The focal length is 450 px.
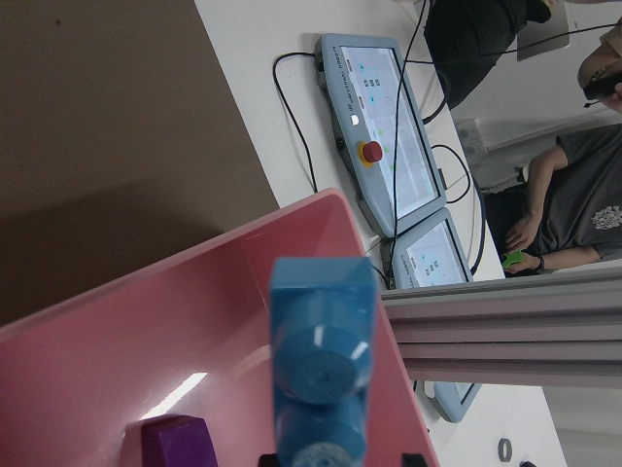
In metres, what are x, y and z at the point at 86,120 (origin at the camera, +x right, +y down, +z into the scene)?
(-0.137, -0.070, 0.274)

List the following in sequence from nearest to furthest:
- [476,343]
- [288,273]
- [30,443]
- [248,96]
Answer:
1. [288,273]
2. [30,443]
3. [476,343]
4. [248,96]

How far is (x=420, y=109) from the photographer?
0.845 metres

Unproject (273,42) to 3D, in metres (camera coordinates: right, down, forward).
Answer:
(-0.049, -0.249, 0.582)

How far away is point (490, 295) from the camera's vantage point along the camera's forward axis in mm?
272

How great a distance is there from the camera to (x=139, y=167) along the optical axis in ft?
0.959

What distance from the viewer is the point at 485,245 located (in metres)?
0.959

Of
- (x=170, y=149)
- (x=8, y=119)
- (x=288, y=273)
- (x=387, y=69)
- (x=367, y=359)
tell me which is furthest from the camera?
(x=387, y=69)

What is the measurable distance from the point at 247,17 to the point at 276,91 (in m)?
0.095

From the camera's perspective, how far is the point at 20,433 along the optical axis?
22.0cm

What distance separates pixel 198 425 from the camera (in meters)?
0.266

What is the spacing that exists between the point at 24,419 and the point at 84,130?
0.531ft

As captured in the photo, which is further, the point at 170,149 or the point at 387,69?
the point at 387,69

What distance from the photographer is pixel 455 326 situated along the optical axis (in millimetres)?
291

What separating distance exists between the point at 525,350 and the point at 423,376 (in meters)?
0.079

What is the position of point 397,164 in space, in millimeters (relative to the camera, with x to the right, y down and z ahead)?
(131, -109, 693)

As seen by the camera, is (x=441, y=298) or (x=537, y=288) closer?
(x=537, y=288)

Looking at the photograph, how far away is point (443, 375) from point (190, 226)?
203 mm

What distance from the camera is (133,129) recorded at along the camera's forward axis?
11.63 inches

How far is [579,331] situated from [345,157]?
16.94 inches

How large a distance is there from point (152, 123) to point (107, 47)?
5.4 centimetres

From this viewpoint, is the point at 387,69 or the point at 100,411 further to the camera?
the point at 387,69

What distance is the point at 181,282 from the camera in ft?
0.972
